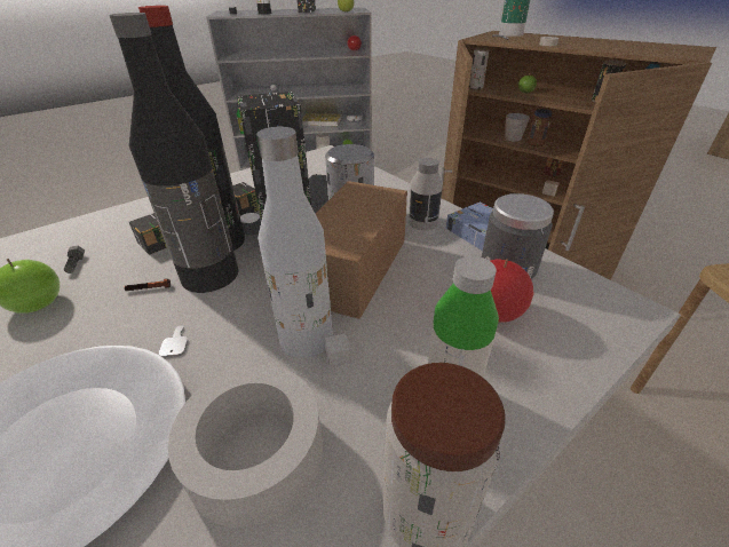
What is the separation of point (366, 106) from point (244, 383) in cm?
208.5

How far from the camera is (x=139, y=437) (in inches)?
13.91

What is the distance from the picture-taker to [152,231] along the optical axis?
576 mm

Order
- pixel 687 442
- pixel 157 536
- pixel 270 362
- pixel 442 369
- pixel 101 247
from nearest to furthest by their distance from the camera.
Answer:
pixel 442 369 → pixel 157 536 → pixel 270 362 → pixel 101 247 → pixel 687 442

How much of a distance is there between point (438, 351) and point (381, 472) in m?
0.11

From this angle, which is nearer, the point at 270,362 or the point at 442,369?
the point at 442,369

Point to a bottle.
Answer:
(426, 196)

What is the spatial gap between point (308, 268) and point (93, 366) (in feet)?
0.83

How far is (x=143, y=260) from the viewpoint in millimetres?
578

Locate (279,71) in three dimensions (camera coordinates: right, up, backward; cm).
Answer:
(-45.4, 108.3, -214.6)

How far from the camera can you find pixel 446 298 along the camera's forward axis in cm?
31.5

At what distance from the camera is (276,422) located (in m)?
0.37

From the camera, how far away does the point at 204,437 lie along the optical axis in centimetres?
33.0

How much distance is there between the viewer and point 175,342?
446 millimetres

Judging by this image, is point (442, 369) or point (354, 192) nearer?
point (442, 369)

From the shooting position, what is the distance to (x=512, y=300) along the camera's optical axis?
427 millimetres

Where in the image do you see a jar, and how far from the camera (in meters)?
(518, 231), 0.477 meters

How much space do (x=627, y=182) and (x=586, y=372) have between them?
3.439ft

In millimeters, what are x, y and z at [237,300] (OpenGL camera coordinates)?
(-161, -34, -506)
